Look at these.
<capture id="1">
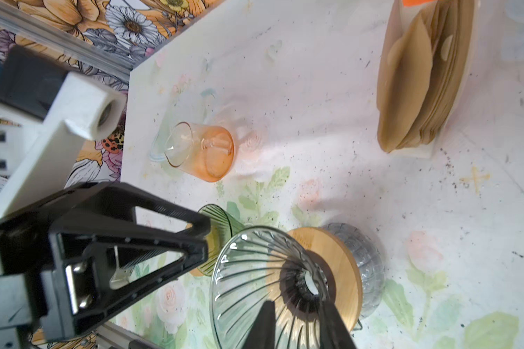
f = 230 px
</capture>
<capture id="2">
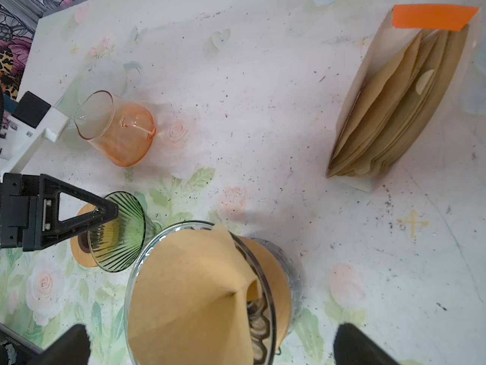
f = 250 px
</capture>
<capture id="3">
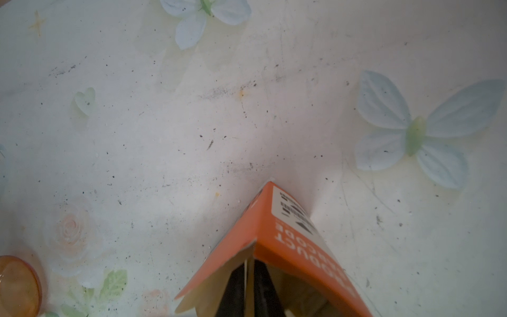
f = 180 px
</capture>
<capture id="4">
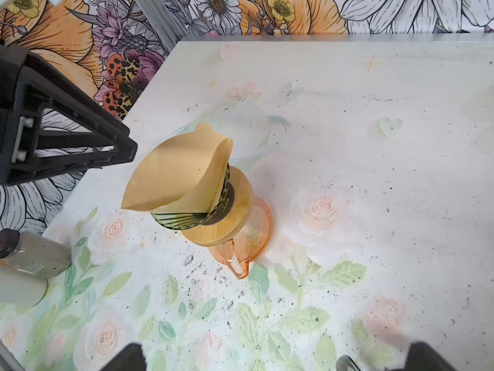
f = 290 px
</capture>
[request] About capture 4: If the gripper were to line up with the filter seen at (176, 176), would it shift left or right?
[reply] left
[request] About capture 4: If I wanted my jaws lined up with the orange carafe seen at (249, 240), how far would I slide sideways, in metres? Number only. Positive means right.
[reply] -0.030
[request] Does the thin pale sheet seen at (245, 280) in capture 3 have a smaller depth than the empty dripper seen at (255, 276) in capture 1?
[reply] yep
